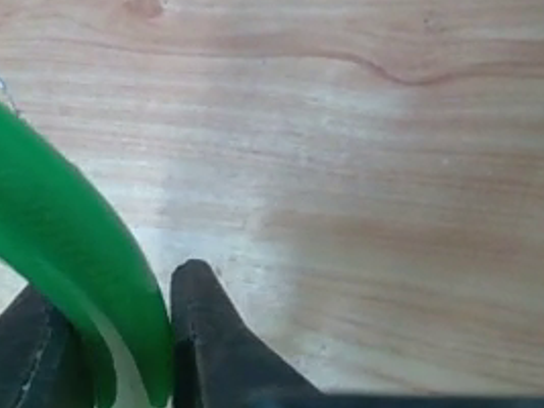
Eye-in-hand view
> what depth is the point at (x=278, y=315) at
That's 0.182 metres.
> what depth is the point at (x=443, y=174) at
That's 0.167 metres.
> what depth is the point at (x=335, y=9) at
That's 0.172 metres.
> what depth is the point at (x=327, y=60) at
That's 0.173 metres.
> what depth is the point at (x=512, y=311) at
That's 0.165 metres.
